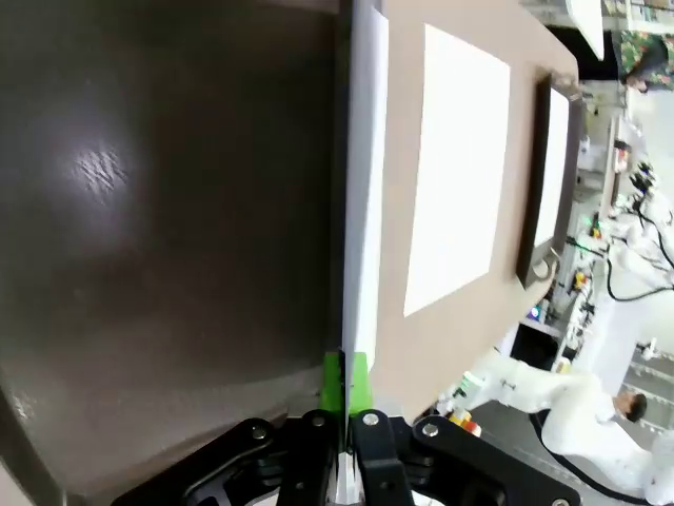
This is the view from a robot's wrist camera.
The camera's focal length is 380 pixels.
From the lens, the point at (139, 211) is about 18.2 cm away.
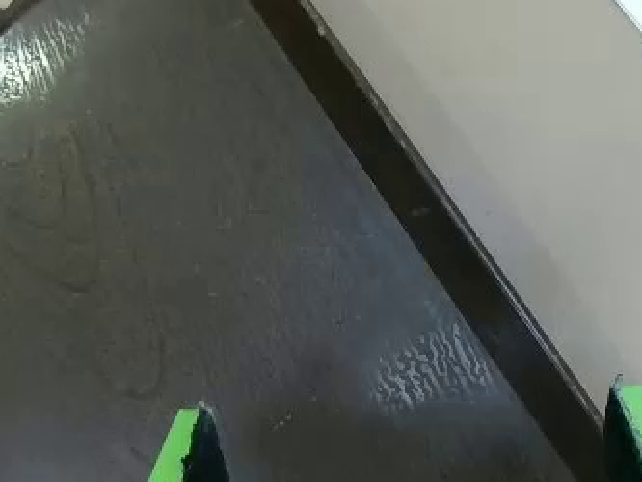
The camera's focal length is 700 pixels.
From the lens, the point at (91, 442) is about 26.6 cm away.
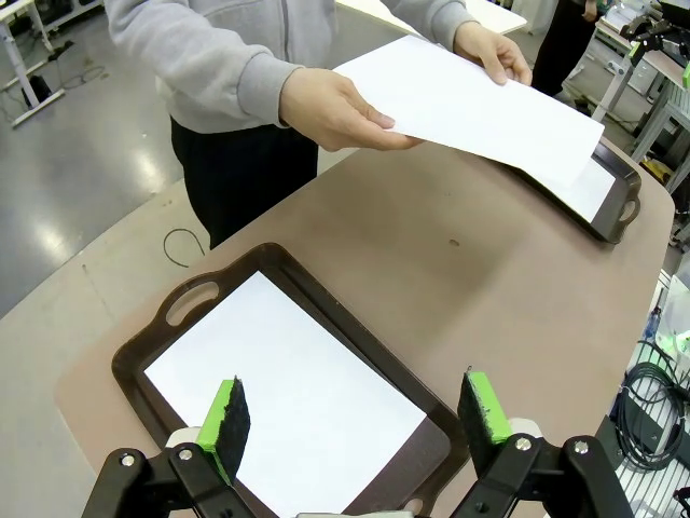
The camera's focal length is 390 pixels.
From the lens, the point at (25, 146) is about 183.5 cm away.
